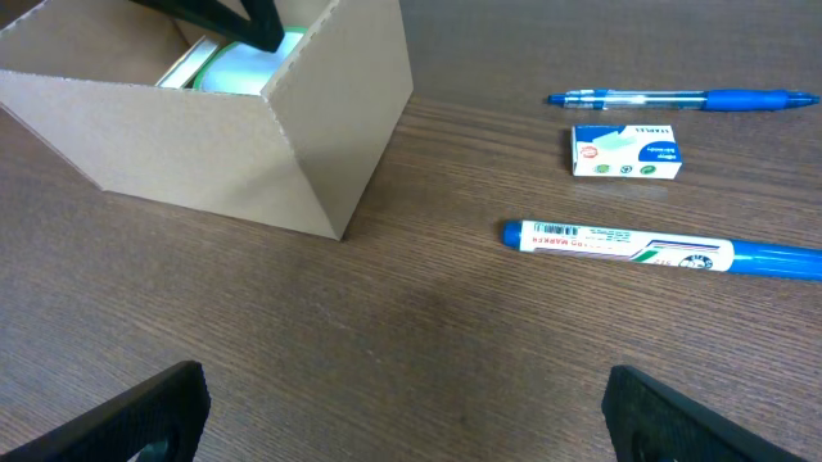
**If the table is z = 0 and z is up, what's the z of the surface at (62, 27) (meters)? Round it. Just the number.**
0.09

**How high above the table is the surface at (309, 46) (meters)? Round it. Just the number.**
0.10

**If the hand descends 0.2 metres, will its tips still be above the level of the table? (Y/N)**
N.

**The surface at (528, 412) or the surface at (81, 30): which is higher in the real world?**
surface at (81, 30)

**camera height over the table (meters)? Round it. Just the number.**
0.20

